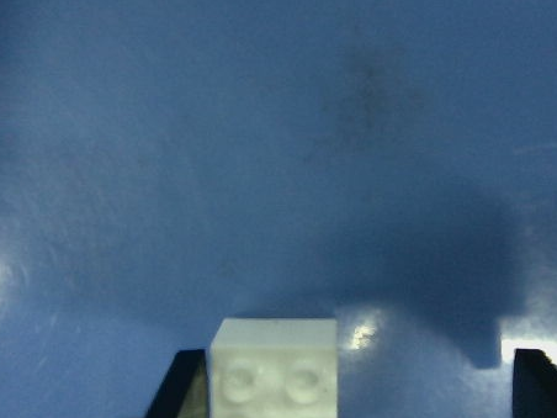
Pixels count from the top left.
<question>Is the target, the block at (272,380), left or right of where the fingers are?</question>
<answer>left</answer>
